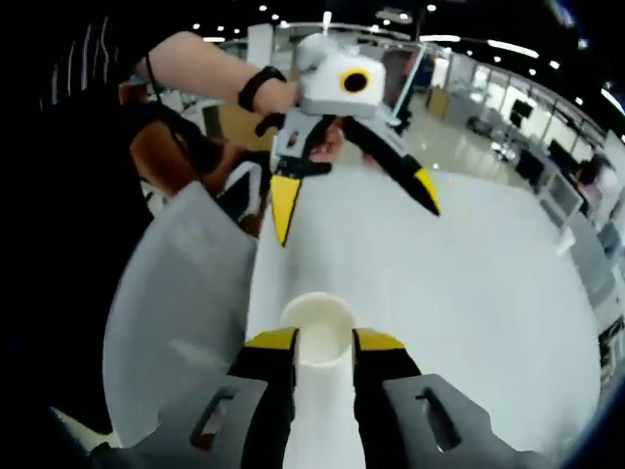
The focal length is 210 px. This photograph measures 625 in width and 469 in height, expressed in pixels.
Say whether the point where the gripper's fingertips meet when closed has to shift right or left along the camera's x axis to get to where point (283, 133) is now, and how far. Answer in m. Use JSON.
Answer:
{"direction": "left", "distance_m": 0.045}

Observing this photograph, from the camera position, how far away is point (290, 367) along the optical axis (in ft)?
0.240

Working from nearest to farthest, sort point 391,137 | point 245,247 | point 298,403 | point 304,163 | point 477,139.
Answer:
point 304,163 → point 391,137 → point 298,403 → point 245,247 → point 477,139

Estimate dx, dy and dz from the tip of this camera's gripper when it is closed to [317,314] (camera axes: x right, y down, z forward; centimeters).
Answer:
(-1.6, 2.0, 6.8)

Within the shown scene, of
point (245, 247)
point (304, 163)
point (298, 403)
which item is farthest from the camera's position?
point (245, 247)

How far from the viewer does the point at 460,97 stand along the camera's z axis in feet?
9.993

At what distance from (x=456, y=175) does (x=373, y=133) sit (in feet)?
1.936

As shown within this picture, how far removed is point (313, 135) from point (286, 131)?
1.01 inches

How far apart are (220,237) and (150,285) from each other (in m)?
0.148

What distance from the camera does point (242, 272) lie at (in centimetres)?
34.3

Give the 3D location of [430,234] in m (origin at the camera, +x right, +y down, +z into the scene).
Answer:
(0.231, -0.006, 0.403)

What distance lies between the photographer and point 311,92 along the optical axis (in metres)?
0.146

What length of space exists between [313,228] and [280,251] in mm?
82

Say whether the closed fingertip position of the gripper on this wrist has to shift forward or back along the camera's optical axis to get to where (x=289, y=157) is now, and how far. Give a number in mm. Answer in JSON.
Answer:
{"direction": "forward", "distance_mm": 27}

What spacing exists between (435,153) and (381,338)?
324.2cm

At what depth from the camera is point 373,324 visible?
284 millimetres

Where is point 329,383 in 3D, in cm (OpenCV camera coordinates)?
(0.9, 19.4, 22.7)

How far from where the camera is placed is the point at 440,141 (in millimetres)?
2933

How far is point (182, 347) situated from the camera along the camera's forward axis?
19.7 cm

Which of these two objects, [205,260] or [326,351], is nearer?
[326,351]

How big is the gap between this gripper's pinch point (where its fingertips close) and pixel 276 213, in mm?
88

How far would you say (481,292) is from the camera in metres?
0.312

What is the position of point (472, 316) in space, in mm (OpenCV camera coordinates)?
(269, 141, 283)

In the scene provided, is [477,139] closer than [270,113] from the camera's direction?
No

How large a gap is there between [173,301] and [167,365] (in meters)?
0.087

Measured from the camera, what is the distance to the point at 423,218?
43.6cm
